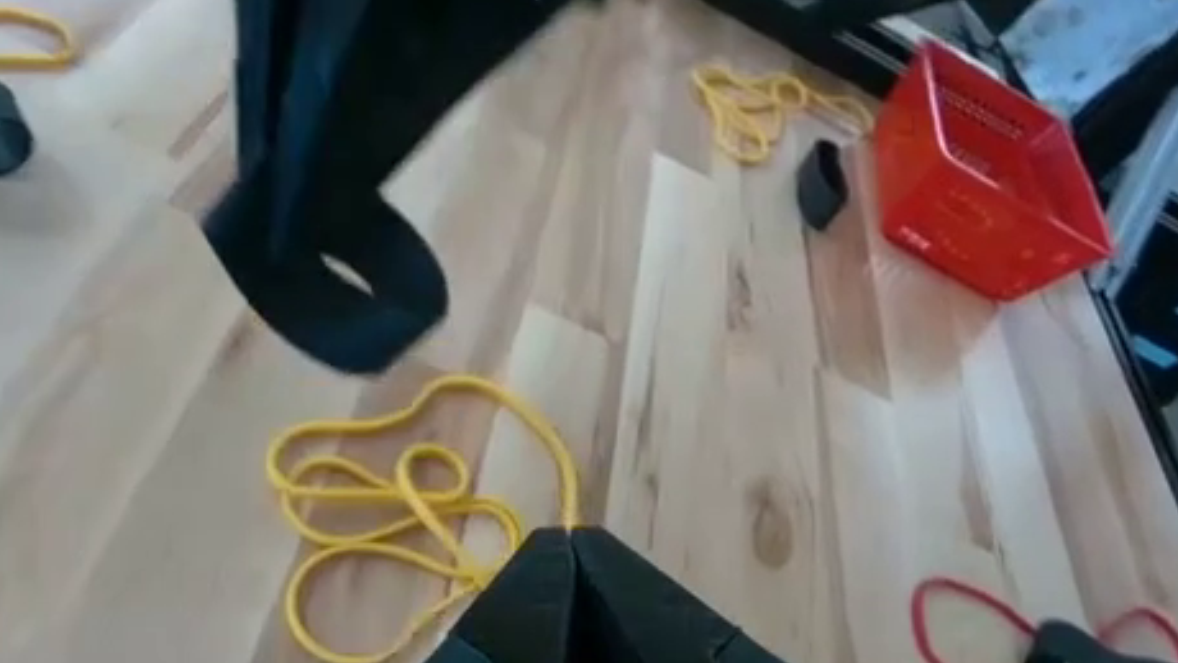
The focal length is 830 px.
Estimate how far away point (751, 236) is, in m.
0.40
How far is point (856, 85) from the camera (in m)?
0.56
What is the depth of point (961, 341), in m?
0.43
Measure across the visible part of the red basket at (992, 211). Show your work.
Actual size ~ 15.1 cm
Edges: (878, 118), (1101, 259)
Size in the image = sqrt((1101 - 878)**2 + (259 - 118)**2) = 264 px
